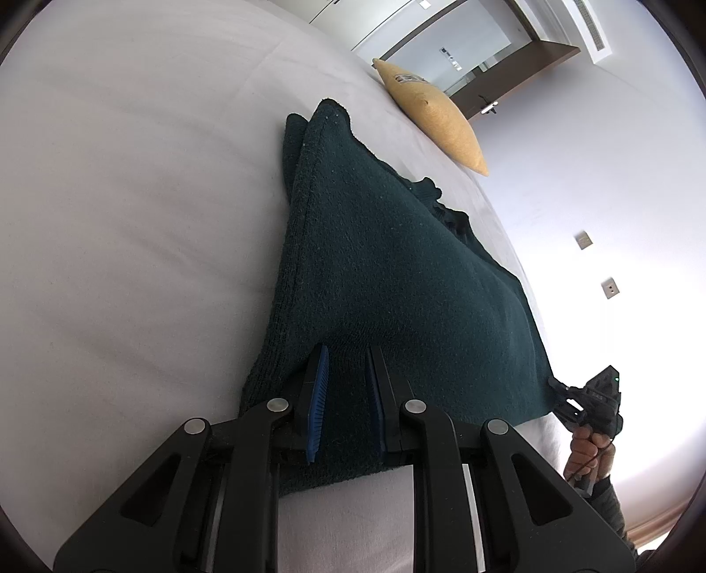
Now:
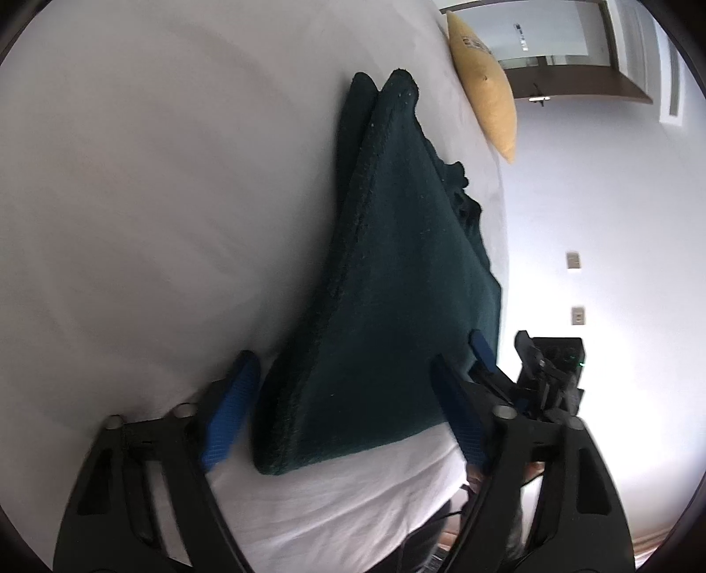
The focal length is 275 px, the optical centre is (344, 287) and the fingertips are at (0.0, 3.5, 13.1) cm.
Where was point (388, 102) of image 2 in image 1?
[316, 125]
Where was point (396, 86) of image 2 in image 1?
[322, 111]
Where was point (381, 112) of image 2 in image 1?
[310, 133]
